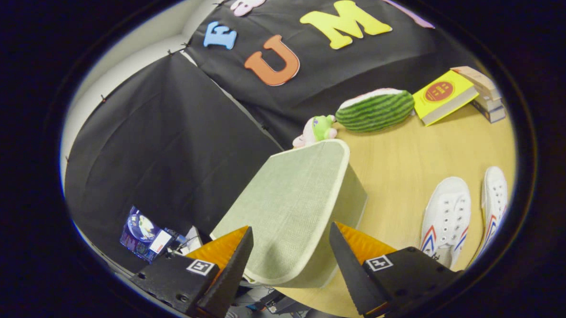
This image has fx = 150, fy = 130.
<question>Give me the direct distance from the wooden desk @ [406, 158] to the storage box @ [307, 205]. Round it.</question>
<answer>approximately 32 cm</answer>
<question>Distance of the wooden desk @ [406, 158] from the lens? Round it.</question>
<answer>approximately 30 cm</answer>
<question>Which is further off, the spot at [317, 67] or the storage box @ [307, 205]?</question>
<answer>the spot at [317, 67]</answer>
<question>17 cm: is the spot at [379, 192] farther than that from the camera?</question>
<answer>yep</answer>
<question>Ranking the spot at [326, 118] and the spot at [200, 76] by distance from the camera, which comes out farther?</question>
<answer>the spot at [200, 76]</answer>
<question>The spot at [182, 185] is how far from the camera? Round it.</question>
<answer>approximately 80 cm</answer>
